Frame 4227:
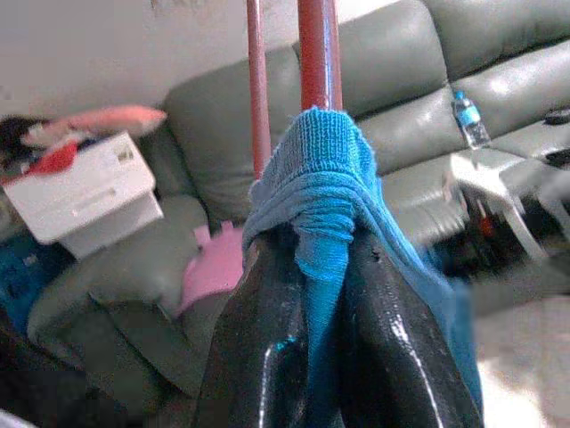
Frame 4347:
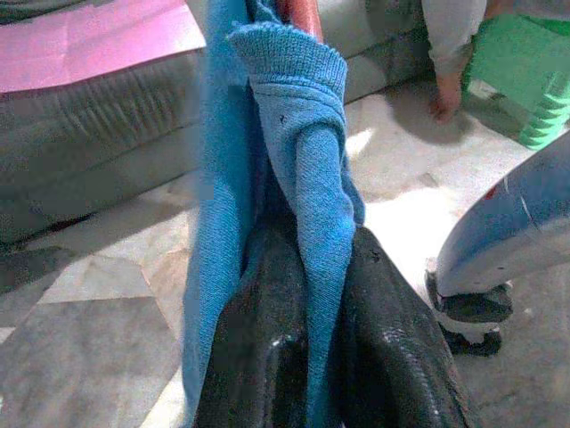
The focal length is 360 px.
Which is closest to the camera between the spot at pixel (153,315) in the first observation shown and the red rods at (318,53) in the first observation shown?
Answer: red rods at (318,53) in the first observation shown
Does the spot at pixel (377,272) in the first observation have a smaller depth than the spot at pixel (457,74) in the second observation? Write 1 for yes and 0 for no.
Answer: 1
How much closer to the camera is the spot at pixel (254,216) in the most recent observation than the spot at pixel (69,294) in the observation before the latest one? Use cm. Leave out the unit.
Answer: 84.3
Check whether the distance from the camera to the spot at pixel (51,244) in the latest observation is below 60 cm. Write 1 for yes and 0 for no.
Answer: 0
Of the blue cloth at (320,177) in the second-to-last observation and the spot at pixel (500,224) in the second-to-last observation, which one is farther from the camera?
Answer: spot at pixel (500,224) in the second-to-last observation
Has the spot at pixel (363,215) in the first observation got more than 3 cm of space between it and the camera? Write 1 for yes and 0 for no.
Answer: 1
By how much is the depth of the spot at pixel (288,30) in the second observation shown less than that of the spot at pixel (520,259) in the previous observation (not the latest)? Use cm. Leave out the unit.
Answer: 24.1
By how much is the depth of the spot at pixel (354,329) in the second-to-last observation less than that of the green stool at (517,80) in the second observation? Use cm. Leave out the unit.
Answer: 92.1
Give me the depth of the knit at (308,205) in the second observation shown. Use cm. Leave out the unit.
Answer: 7.0
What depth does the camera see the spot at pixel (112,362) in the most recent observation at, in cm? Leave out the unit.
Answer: 81.0
